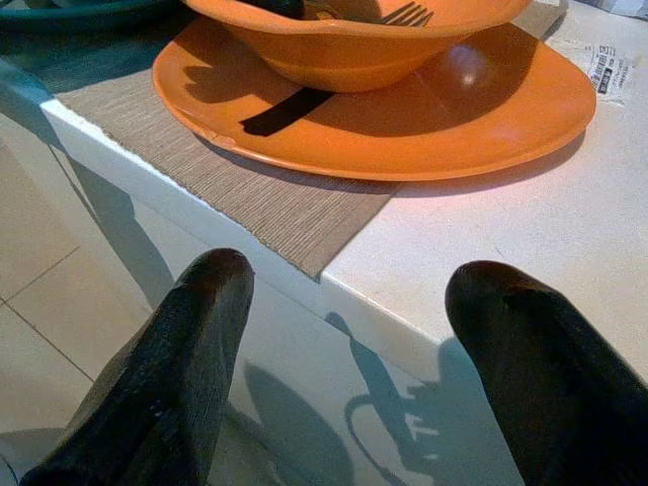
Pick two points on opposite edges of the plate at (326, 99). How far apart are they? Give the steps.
Actual size ≈ 20.9 cm
Edges: (160, 95), (595, 106)
Apparent size = √((595 − 160)² + (106 − 95)²) = 435 px
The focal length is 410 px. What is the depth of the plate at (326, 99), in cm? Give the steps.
Depth = focal length × actual size / apparent size = 410 × 20.9 / 435 = 19.7 cm
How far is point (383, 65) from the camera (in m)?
0.181
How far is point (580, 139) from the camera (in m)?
0.212
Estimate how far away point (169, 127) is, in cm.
21.1
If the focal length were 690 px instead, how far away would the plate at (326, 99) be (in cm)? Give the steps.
Depth = focal length × actual size / apparent size = 690 × 20.9 / 435 = 33.2 cm
